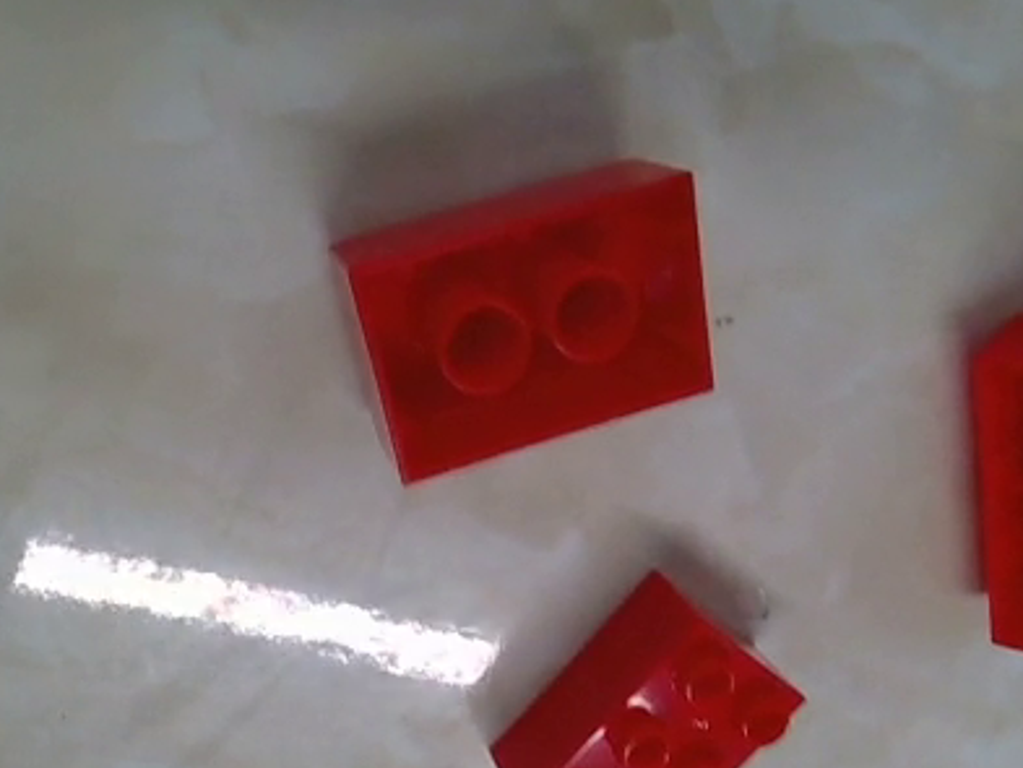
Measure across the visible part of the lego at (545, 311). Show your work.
Actual size ≈ 4.8 cm
Edges: (370, 363), (699, 267)
Size in pixels = √((699 − 370)² + (363 − 267)²) = 343 px
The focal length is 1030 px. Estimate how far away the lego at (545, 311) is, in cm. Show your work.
Depth = focal length × actual size ÷ size in pixels = 1030 × 4.8 ÷ 343 = 14.4 cm
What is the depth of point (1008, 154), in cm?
16.9
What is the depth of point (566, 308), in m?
0.142
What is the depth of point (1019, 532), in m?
0.188
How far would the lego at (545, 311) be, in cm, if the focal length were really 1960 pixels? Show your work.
Depth = focal length × actual size ÷ size in pixels = 1960 × 4.8 ÷ 343 = 27.4 cm
